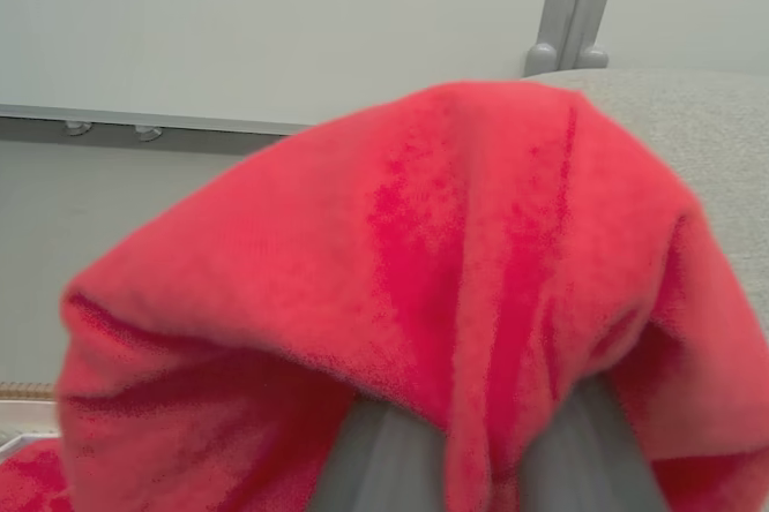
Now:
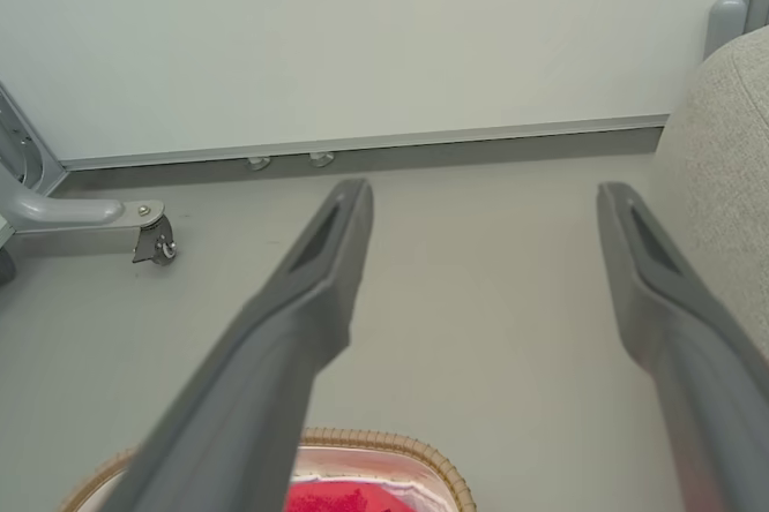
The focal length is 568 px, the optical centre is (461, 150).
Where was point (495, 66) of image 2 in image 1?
[332, 68]
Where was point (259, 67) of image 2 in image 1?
[87, 30]
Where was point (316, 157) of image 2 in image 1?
[142, 130]
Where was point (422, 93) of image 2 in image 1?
[256, 83]
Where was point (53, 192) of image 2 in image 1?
out of view
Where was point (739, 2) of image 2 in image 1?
[551, 50]
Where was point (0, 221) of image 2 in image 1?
out of view
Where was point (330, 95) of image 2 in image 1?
[162, 70]
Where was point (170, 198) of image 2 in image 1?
out of view
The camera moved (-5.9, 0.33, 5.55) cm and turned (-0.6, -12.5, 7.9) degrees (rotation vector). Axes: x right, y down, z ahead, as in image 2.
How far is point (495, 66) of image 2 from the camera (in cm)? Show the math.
In image 1: (332, 68)
Lens distortion: small
With the camera's turn undone = (332, 68) rotated by (0.6, 12.5, -7.9) degrees = (447, 74)
Shift in x = 447 - 495 = -48 px
Pixels from centre = 447 - 461 = -14 px
Depth = (focal length * move right - pixels from centre * move ahead) / shift = (568 * (-5.9) - (-14) * 5.55) / (-48) = (-3351.2 - (-77.7)) / (-48) = -3273.5 / (-48) = 68.2 cm
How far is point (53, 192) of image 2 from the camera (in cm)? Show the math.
In image 1: out of view, so can't triangulate
Estimated depth ≈ 79.9 cm
